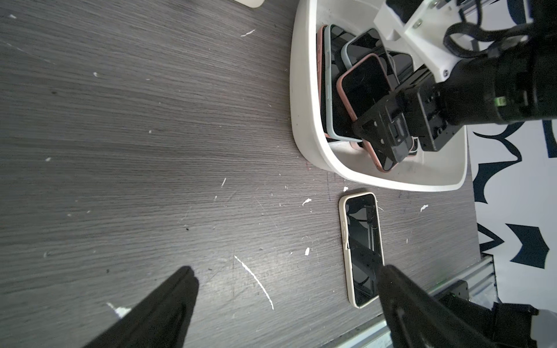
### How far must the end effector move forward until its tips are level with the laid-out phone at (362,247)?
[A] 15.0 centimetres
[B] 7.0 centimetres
A

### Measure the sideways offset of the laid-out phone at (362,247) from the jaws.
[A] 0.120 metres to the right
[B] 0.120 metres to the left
A

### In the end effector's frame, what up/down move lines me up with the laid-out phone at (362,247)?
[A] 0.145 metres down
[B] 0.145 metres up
A

